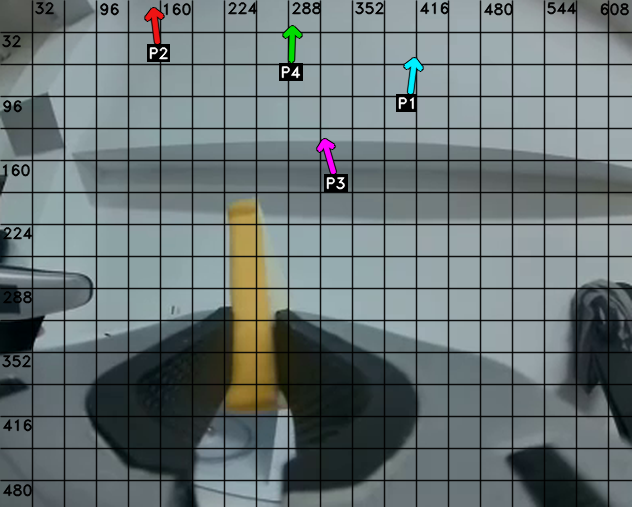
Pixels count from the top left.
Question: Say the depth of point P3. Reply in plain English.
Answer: 556 millimeters.

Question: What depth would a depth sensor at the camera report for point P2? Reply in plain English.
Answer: That's 615 millimeters.

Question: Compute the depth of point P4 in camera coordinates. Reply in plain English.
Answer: 608 millimeters from the camera.

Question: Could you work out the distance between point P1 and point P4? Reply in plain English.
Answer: approx 429 millimeters

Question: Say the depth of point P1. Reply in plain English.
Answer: Approximately 607 millimeters.

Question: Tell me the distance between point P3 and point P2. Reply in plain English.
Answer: They're about 1193 millimeters apart.

